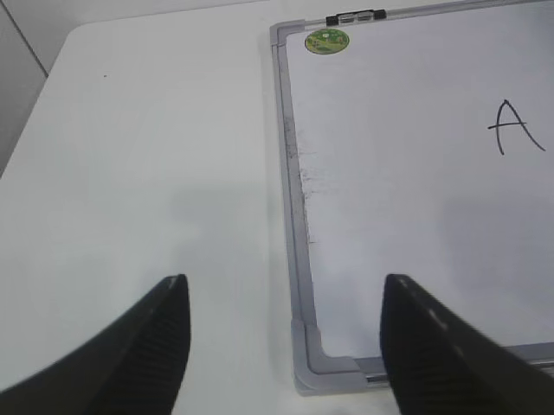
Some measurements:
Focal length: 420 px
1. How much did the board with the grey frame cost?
I can't tell from the photo how much it cost.
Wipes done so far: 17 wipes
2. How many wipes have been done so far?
17 wipes
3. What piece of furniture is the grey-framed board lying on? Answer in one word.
Table
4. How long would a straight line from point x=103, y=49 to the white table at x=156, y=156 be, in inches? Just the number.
9.3
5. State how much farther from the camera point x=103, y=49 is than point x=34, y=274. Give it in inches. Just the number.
8.4
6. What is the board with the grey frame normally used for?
It is normally used for writing or drawing with erasable markers.
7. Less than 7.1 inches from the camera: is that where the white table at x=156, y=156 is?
No.
